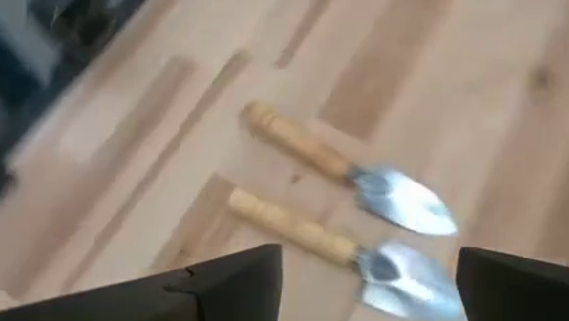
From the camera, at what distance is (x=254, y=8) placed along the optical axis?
38.9 centimetres

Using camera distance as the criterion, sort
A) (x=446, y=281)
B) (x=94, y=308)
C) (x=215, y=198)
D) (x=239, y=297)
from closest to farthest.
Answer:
(x=94, y=308) < (x=239, y=297) < (x=446, y=281) < (x=215, y=198)

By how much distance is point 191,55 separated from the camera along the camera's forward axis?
1.224 ft

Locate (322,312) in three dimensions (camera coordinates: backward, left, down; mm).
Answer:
(-278, -25, 100)

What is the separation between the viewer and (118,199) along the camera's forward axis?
1.067ft

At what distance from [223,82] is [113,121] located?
0.294 feet

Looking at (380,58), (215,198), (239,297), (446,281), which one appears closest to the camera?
(239,297)

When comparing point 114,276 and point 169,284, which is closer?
point 169,284

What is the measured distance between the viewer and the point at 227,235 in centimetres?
30.6

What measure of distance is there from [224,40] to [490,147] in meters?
0.231

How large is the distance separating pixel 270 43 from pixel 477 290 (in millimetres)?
312

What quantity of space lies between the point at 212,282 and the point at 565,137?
1.096ft

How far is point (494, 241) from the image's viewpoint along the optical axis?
28.4 cm

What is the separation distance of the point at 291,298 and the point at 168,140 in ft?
0.499

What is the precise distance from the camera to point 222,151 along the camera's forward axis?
33.4 centimetres

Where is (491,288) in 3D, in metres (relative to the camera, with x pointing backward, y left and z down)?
(-0.085, -0.044, 0.027)

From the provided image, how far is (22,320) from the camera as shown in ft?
0.158

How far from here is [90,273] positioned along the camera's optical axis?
0.999 ft

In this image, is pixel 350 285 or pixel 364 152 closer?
pixel 350 285

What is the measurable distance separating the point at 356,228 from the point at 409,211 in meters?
0.040

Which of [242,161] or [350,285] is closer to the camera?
[350,285]

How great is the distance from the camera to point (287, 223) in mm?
305

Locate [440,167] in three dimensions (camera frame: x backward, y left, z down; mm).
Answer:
(-311, -116, 5)
